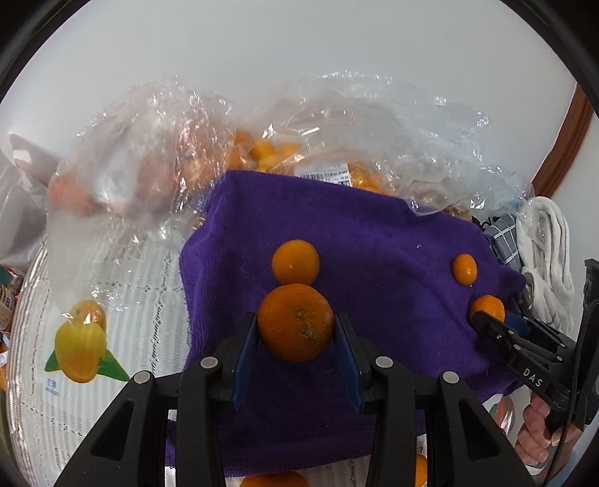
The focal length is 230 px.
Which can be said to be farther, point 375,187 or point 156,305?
point 375,187

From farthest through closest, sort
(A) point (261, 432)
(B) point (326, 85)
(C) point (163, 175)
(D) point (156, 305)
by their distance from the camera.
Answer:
(B) point (326, 85) → (C) point (163, 175) → (D) point (156, 305) → (A) point (261, 432)

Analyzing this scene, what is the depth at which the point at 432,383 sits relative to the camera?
2.63 inches

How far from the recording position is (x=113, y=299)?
0.130 m

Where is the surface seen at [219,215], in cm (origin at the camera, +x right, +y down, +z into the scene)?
(-5.4, -3.1, 15.4)

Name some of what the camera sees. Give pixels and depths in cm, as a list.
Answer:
- small kumquat (295, 261): 15.1 cm
- large tangerine (295, 321): 10.4 cm
- tablecloth (123, 285): 13.9 cm
- purple towel (374, 239): 22.0 cm

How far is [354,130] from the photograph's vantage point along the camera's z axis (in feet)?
0.722

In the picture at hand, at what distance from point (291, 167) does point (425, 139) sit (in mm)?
185

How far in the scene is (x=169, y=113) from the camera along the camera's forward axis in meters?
0.150

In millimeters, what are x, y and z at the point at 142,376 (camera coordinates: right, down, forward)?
(-56, 43, 62)

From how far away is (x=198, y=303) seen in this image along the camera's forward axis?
114 millimetres

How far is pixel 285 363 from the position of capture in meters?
0.135

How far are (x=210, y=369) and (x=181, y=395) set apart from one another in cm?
1.6

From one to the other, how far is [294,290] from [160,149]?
0.166 m

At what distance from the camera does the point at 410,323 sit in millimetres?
173

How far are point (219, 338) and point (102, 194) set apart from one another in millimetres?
167

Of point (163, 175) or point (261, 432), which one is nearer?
point (261, 432)

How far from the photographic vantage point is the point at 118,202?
0.153m
